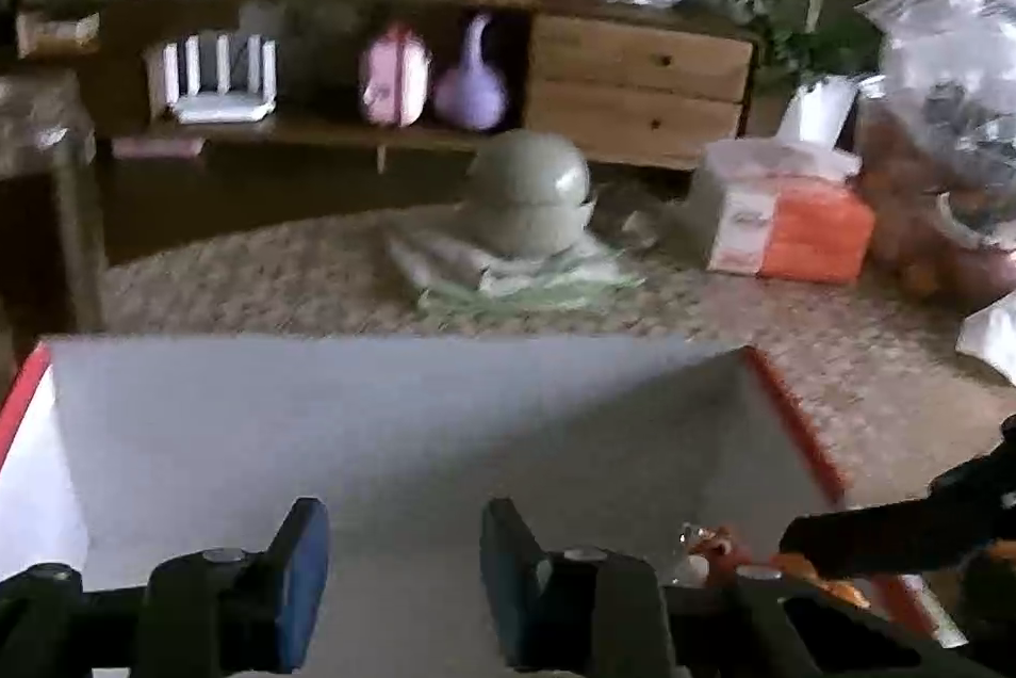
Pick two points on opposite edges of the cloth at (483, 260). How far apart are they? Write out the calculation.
True size: about 16.6 cm
Endpoints: (391, 257), (624, 267)
Apparent size = sqrt((624 - 391)^2 + (267 - 257)^2) = 233 px
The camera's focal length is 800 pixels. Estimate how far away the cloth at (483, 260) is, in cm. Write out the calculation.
Distance = focal length * true size / apparent size = 800 * 16.6 / 233 = 57.0 cm
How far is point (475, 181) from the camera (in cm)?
53.5
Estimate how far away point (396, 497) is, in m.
0.32
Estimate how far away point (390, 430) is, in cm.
30.1
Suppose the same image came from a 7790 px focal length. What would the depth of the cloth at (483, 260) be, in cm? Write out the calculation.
Distance = focal length * true size / apparent size = 7790 * 16.6 / 233 = 555.0 cm
